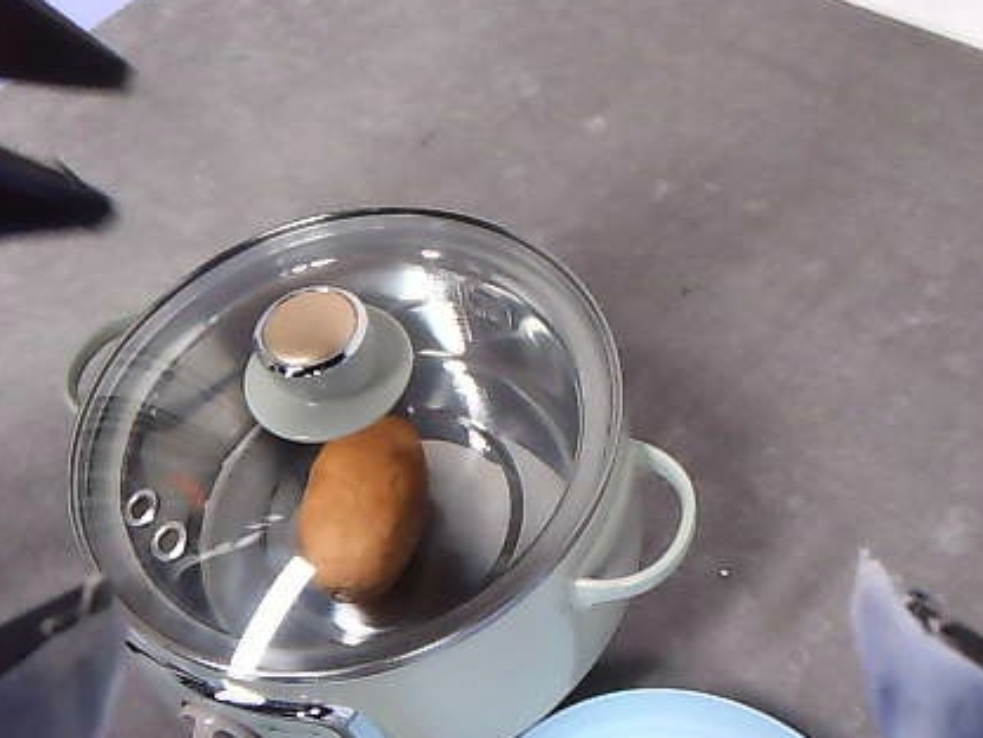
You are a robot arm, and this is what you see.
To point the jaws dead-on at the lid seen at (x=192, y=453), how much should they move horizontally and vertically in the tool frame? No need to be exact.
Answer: left 15 cm, then down 14 cm
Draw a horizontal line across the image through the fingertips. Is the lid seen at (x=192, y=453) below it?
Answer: no
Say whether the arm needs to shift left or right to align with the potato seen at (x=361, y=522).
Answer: left
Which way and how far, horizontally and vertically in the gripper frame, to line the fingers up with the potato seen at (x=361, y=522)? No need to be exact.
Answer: left 6 cm, then down 14 cm
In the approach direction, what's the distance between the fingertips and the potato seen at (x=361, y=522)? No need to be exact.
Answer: about 30 cm
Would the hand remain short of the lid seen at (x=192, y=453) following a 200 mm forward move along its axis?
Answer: yes
